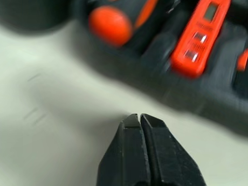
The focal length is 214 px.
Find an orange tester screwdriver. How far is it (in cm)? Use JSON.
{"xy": [200, 29], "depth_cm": 11.2}
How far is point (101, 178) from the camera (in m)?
0.06
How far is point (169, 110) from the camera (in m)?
0.12
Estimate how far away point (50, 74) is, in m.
0.12
